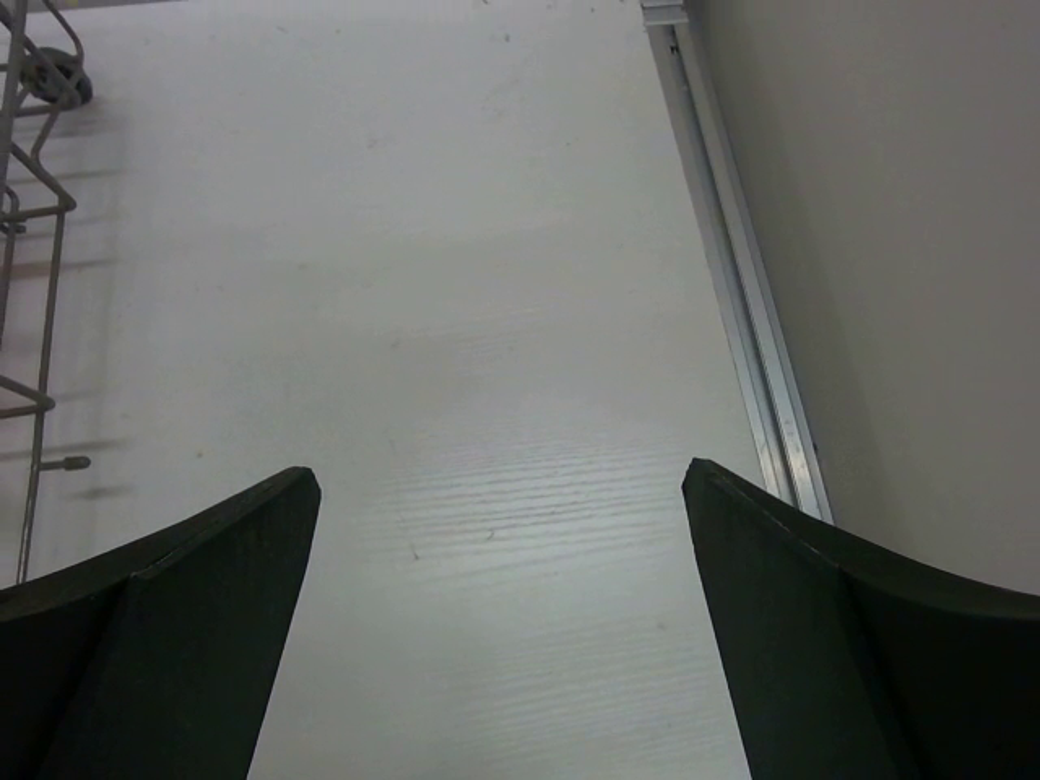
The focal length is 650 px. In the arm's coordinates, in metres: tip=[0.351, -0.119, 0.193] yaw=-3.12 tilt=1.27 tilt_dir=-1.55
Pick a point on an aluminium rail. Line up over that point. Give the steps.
Aluminium rail: pixel (732, 277)
Spot straight below the gripper: (512, 572)
Error right in the picture ≈ 0.128 m
Error up in the picture ≈ 0.166 m
Picture right, in the arm's axes = (cos(yaw), sin(yaw)) = (cos(-3.12), sin(-3.12)) = (-1.000, -0.022)
Picture up, in the arm's axes = (-sin(yaw), cos(yaw)) = (0.022, -1.000)
Move = error right · picture right + error up · picture up = 0.128 · (-1.000, -0.022) + 0.166 · (0.022, -1.000) = (-0.124, -0.169) m
New position = tip + move = (0.351, -0.119) + (-0.124, -0.169) = (0.227, -0.288) m
Distance to move = √((-0.124)² + (-0.169)²) = 0.210 m
Lined up to begin with (within 0.02 m)? 0.210 ≥ 0.02, so no
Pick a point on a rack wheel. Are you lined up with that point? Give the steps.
Rack wheel: pixel (57, 73)
Spot straight below the gripper: (512, 572)
Error right in the picture ≈ -0.263 m
Error up in the picture ≈ 0.277 m
Picture right, in the arm's axes = (cos(yaw), sin(yaw)) = (cos(-3.12), sin(-3.12)) = (-1.000, -0.022)
Picture up, in the arm's axes = (-sin(yaw), cos(yaw)) = (0.022, -1.000)
Move = error right · picture right + error up · picture up = -0.263 · (-1.000, -0.022) + 0.277 · (0.022, -1.000) = (0.269, -0.271) m
New position = tip + move = (0.351, -0.119) + (0.269, -0.271) = (0.620, -0.390) m
Distance to move = √(0.269² + (-0.271)²) = 0.382 m
Lined up (within 0.02 m)? 0.382 ≥ 0.02, so no
